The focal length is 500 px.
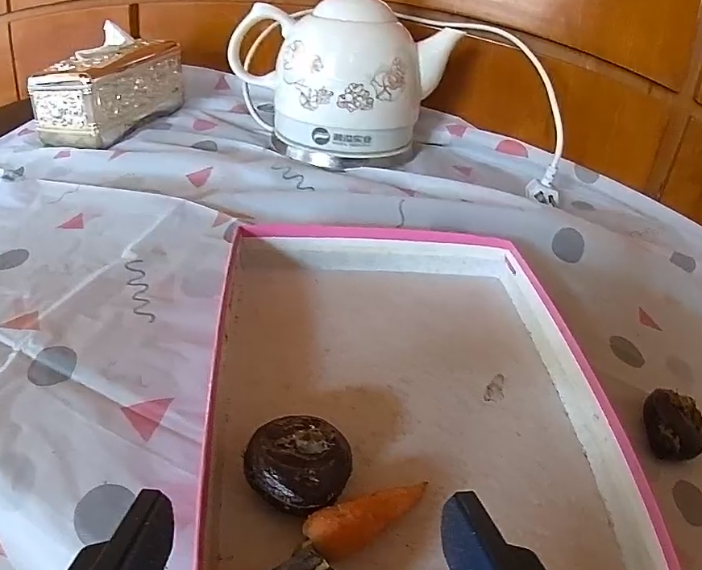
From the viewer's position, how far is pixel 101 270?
30.4 centimetres

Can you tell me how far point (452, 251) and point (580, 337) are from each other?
0.104m

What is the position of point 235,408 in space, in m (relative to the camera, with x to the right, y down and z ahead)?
(-0.053, 0.057, 0.220)

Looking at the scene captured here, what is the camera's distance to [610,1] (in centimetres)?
42.1

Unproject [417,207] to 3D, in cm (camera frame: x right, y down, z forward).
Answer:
(5.3, -6.2, 38.7)

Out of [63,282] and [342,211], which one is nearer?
[63,282]

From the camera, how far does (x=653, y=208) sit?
1.611 feet

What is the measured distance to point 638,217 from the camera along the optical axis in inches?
19.08

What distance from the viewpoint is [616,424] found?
0.683 feet

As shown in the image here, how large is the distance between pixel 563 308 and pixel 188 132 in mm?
430

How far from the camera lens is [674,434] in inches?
8.89

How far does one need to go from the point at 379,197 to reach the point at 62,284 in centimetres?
24.5

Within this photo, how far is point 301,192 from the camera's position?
40.0cm

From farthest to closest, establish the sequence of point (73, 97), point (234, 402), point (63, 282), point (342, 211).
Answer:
point (73, 97) > point (342, 211) > point (63, 282) > point (234, 402)

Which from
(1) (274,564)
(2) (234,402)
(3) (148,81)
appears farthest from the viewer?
(3) (148,81)

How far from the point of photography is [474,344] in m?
0.280

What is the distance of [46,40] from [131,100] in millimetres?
454

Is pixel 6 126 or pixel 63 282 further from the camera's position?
pixel 6 126

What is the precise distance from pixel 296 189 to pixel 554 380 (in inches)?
10.15

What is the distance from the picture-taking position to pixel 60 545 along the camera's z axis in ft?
0.514

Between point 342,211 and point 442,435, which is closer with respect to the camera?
point 442,435

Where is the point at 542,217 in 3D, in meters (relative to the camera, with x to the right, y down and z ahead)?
(0.159, -0.060, 0.391)

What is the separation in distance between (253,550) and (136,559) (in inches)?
3.94
